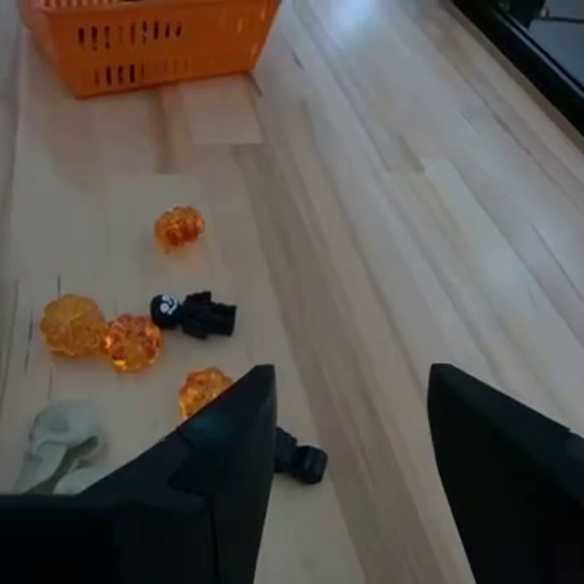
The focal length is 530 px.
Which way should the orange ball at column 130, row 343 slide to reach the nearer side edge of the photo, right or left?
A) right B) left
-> B)
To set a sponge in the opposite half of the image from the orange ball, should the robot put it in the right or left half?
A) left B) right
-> B)
